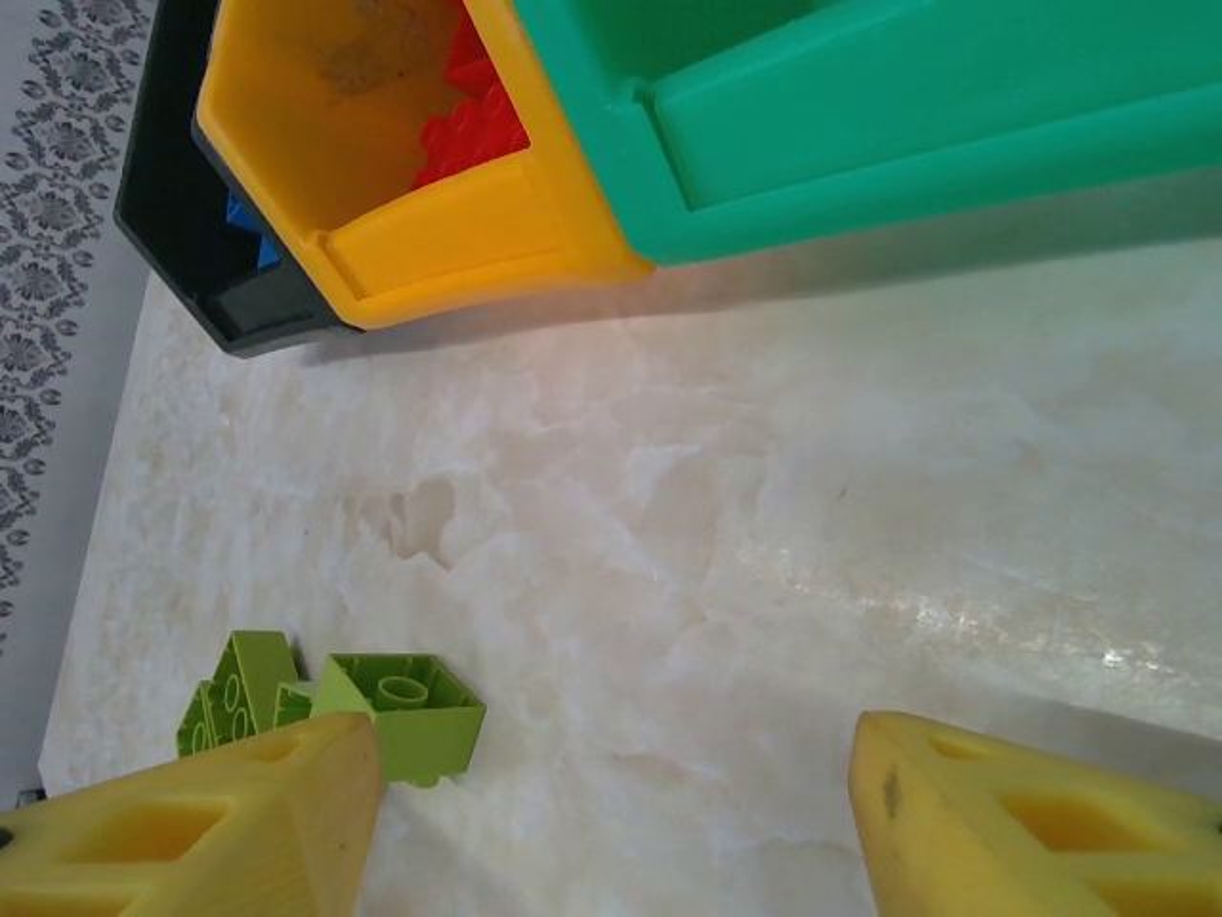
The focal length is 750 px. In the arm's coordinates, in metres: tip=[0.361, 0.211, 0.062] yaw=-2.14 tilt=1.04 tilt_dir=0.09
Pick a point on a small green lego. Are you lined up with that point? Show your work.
Small green lego: at (426, 715)
Going straight down, the gripper lands at: (830, 734)
Offset right in the image ≈ -0.099 m
Offset up in the image ≈ 0.002 m
Image right, in the arm's axes = (cos(yaw), sin(yaw)) = (cos(-2.14), sin(-2.14)) = (-0.539, -0.842)
Image up, in the arm's axes = (-sin(yaw), cos(yaw)) = (0.842, -0.539)
Move = offset right · image right + offset up · image up = -0.099 · (-0.539, -0.842) + 0.002 · (0.842, -0.539) = (0.055, 0.082) m
New position = tip + move = (0.361, 0.211) + (0.055, 0.082) = (0.416, 0.293) m
Distance to move = √(0.055² + 0.082²) = 0.099 m
Lined up (within 0.02 m)? 0.099 ≥ 0.02, so no
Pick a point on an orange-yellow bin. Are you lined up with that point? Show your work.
Orange-yellow bin: at (319, 94)
Going straight down, the gripper lands at: (830, 734)
Offset right in the image ≈ -0.101 m
Offset up in the image ≈ 0.163 m
Image right, in the arm's axes = (cos(yaw), sin(yaw)) = (cos(-2.14), sin(-2.14)) = (-0.539, -0.842)
Image up, in the arm's axes = (-sin(yaw), cos(yaw)) = (0.842, -0.539)
Move = offset right · image right + offset up · image up = -0.101 · (-0.539, -0.842) + 0.163 · (0.842, -0.539) = (0.192, -0.003) m
New position = tip + move = (0.361, 0.211) + (0.192, -0.003) = (0.553, 0.208) m
Distance to move = √(0.192² + (-0.003)²) = 0.192 m
Lined up (within 0.02 m)? 0.192 ≥ 0.02, so no
